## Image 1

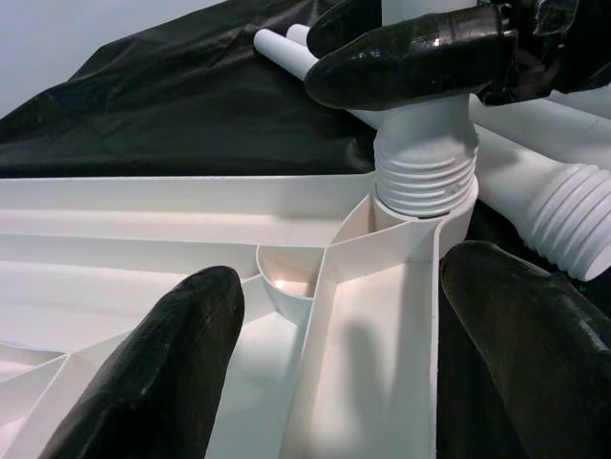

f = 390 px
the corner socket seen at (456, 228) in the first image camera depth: 8 inches
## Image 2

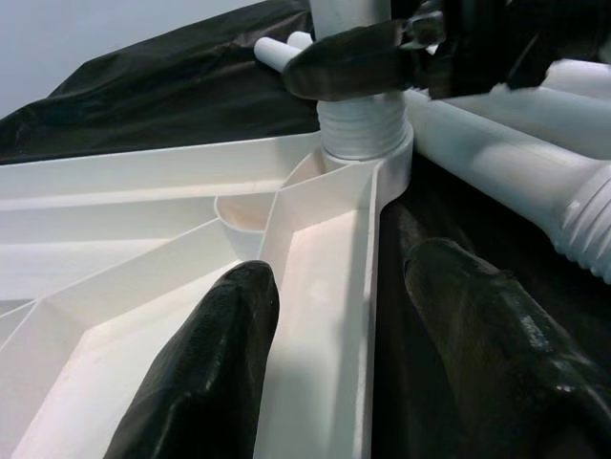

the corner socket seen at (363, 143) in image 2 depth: 9 inches
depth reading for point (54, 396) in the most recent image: 7 inches
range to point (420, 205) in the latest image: 9 inches
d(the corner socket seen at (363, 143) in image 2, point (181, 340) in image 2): 7 inches
